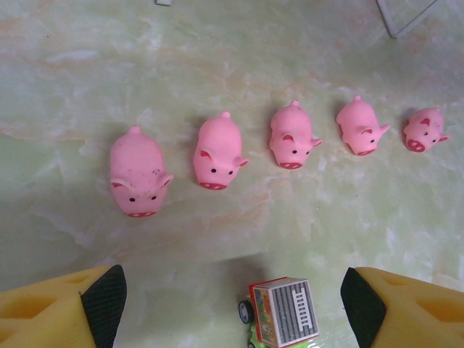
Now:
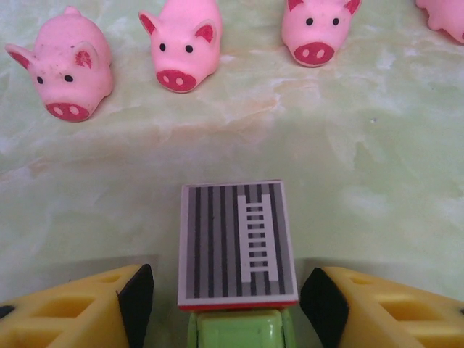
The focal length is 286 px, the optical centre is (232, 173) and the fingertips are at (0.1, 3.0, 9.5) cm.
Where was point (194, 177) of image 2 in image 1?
[230, 253]
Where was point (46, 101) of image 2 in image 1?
[132, 211]
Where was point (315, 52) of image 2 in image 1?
[293, 165]
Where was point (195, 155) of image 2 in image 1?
[228, 238]
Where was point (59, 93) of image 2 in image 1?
[145, 207]
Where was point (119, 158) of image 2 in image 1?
[179, 244]
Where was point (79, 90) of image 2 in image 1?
[157, 203]
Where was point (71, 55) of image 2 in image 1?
[156, 180]
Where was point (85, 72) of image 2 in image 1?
[162, 190]
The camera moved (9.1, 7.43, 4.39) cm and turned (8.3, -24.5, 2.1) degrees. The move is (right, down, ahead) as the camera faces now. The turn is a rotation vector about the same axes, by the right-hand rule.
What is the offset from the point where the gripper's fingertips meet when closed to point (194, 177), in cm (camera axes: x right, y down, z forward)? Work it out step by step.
Match in image 1: (230, 253)
Lens distortion: small
Without the rotation = (230, 253) rotated by (-8.3, 24.5, -2.1) degrees = (368, 309)
Shift in x = 368 - 194 = 174 px
Pixels from centre = 368 - 232 = 136 px
Depth = (focal length * move right - pixels from centre * move ahead) / shift = (286 * 9.1 - 136 * 4.39) / 174 = (2602.6 - 597.04) / 174 = 2005.56 / 174 = 11.5 cm
Right of the camera = (x - centre x) * depth / focal length = (194 - 232) * 11.5 / 286 = -1.5 cm
Down from the camera = (y - centre y) * depth / focal length = (177 - 173) * 11.5 / 286 = 0.2 cm
From the fingertips = (right, down, depth) - fingertips = (-1.5, 0.2, 11.5) - (0.1, 3.0, 9.5) = (-1.6, -2.8, 2.0) cm
Between the fingers? no
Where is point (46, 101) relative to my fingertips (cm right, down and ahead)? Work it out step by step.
Match in image 1: (132, 211)
Lens distortion: small
Without the rotation = (132, 211) rotated by (-8.3, 24.5, -2.1) degrees = (259, 253)
Shift in x = 259 - 46 = 213 px
Pixels from centre = 259 - 232 = 27 px
Depth = (focal length * move right - pixels from centre * move ahead) / shift = (286 * 9.1 - 27 * 4.39) / 213 = (2602.6 - 118.53) / 213 = 2484.07 / 213 = 11.7 cm
Right of the camera = (x - centre x) * depth / focal length = (46 - 232) * 11.7 / 286 = -7.6 cm
Down from the camera = (y - centre y) * depth / focal length = (101 - 173) * 11.7 / 286 = -2.9 cm
From the fingertips = (right, down, depth) - fingertips = (-7.6, -2.9, 11.7) - (0.1, 3.0, 9.5) = (-7.7, -5.9, 2.2) cm
Between the fingers? no
